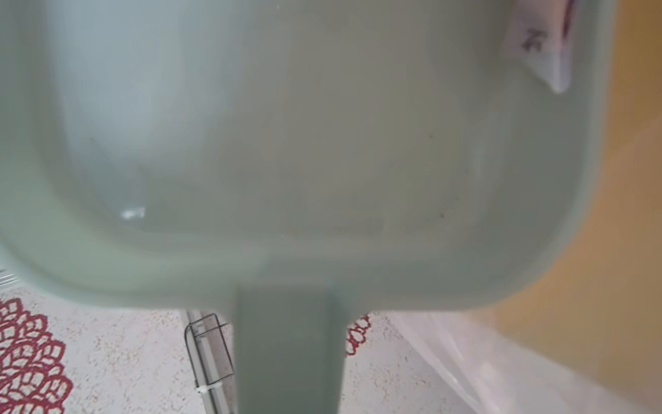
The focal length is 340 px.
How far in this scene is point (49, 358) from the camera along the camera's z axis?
436 mm

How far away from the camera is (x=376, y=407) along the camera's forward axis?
501 millimetres

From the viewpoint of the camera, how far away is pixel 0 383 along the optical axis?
1.328 ft

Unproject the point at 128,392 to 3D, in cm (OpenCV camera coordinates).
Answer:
(-28.9, 24.8, 43.5)

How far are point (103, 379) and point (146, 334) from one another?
0.261ft

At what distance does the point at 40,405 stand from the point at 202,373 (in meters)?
0.23

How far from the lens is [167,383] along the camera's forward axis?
17.80 inches

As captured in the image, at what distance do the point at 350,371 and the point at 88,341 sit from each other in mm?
404

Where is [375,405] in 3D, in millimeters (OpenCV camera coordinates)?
(63, 277, 503)

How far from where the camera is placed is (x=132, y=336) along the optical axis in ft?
1.57

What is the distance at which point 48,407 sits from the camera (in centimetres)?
40.3

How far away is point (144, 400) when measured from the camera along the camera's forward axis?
43.3cm

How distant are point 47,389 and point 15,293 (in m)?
0.17

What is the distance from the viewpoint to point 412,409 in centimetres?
51.0
